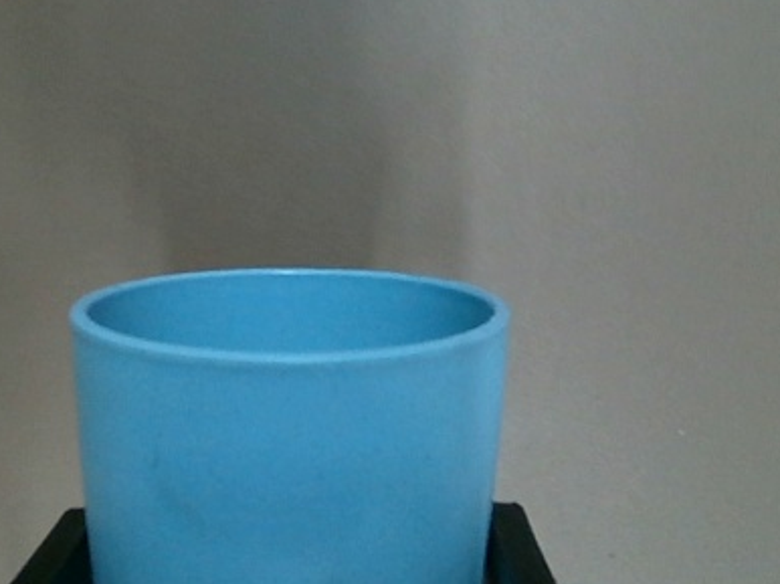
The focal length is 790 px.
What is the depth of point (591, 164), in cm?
25.8
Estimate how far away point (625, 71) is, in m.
0.257
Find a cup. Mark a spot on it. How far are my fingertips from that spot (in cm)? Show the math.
Where the fingertips would meet: pixel (295, 536), depth ≈ 16.4 cm
Cup: pixel (289, 425), depth ≈ 11.4 cm
Ahead = object depth - fingertip depth = 11.4 - 16.4 = -5.0 cm
Right of the fingertips ≈ 0.3 cm
Down from the fingertips ≈ -3.4 cm
Straight-line distance = √(ahead² + right² + down²) = √((-5.0)² + 0.3² + (-3.4)²) = 6.1 cm
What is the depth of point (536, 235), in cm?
25.9
